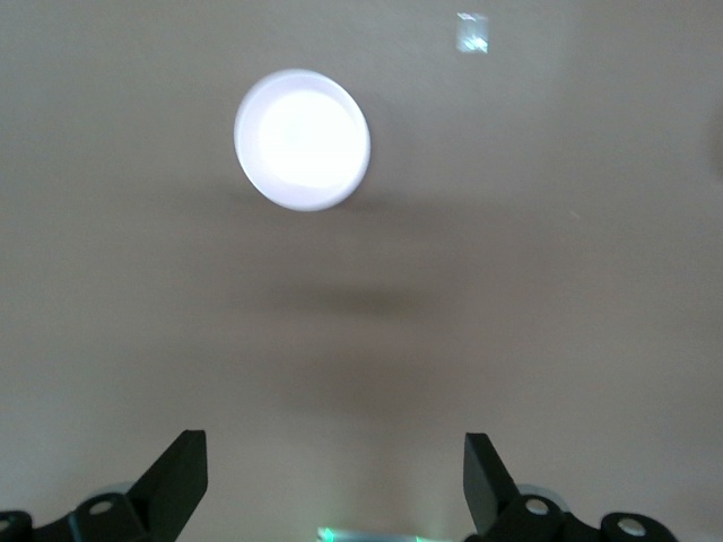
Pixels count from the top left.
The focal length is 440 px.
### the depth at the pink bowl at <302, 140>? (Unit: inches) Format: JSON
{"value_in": 17.1}

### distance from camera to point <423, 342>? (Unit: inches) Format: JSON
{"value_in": 20.3}

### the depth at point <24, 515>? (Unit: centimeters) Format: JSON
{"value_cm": 10.0}

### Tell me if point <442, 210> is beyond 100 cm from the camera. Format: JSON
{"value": false}

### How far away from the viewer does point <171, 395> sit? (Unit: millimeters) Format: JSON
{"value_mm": 548}

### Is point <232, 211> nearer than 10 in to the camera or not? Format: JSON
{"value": false}

